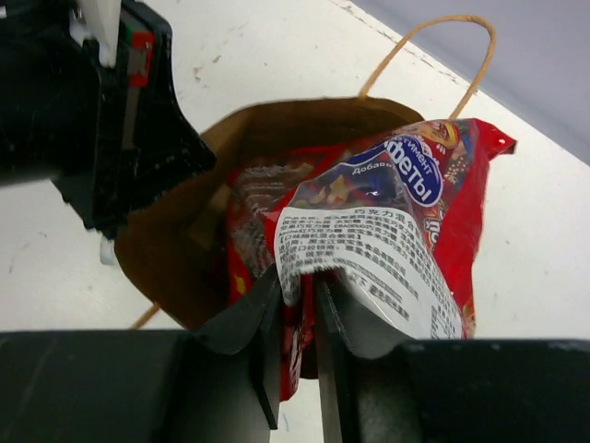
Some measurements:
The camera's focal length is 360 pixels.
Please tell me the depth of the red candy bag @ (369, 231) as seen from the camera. I'd estimate 0.129m.
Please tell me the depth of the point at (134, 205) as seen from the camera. I'd estimate 0.189m.
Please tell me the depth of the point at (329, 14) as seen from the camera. I'd estimate 0.544m.
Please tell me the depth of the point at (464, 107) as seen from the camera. I'd estimate 0.558m.
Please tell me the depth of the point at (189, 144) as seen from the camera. I'd estimate 0.211m.
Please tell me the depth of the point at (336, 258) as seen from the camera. I'd estimate 0.117m.
